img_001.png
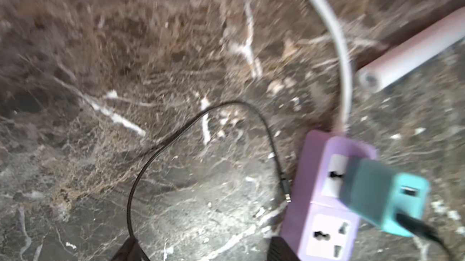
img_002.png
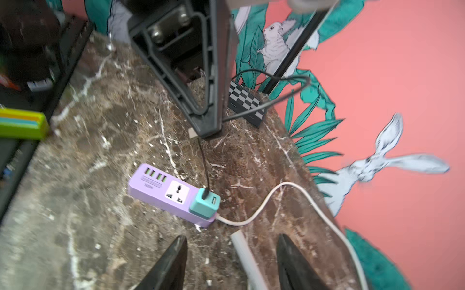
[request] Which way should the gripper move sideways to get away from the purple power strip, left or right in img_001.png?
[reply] left
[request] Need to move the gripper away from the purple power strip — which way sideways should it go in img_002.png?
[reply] right
